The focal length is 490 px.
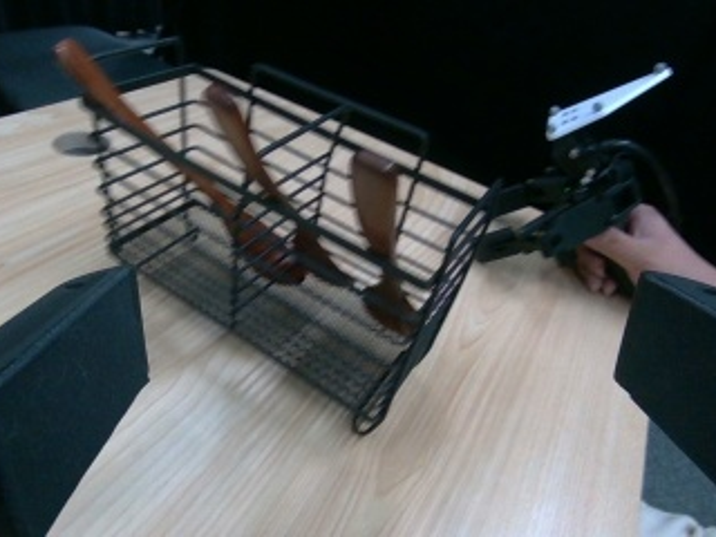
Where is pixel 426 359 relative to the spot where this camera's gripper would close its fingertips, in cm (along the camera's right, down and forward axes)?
(4.0, 5.4, 21.5)

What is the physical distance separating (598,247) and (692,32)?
2.758 feet

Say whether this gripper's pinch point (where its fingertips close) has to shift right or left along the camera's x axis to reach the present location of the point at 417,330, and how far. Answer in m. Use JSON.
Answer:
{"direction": "right", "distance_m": 0.022}

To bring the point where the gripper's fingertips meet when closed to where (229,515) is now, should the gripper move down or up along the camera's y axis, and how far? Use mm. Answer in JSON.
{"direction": "down", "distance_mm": 111}

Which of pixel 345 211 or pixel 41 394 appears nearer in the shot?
pixel 41 394

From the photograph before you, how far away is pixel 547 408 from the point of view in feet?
1.04

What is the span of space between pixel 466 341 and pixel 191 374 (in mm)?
189

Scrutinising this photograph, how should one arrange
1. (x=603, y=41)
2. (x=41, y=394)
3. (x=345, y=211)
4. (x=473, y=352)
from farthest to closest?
(x=603, y=41)
(x=345, y=211)
(x=473, y=352)
(x=41, y=394)

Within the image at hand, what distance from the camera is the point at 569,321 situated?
39.0 centimetres

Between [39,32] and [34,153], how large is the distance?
83.9cm

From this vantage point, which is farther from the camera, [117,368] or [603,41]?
[603,41]

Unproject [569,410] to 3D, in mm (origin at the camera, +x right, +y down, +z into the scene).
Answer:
(137, 92, 321)

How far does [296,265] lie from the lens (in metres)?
0.31

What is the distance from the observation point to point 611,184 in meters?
0.37

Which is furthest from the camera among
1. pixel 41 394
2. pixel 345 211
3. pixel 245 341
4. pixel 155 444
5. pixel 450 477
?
pixel 345 211

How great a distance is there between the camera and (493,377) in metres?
0.33

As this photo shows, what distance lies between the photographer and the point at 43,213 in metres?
0.35

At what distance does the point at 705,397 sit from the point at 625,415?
0.949 ft

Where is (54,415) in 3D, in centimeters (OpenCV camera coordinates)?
(-4.0, 1.9, 6.2)

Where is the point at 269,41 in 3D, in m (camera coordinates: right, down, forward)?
(-0.277, -0.709, 1.493)

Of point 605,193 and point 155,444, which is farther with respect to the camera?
point 605,193

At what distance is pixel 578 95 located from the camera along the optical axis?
109.8 cm

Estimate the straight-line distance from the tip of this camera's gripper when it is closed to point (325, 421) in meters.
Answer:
0.18

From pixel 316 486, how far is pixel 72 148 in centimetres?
37.4

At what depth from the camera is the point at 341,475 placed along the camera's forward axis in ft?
0.83

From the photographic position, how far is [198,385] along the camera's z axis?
27.3cm

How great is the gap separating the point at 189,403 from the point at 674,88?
1.12 metres
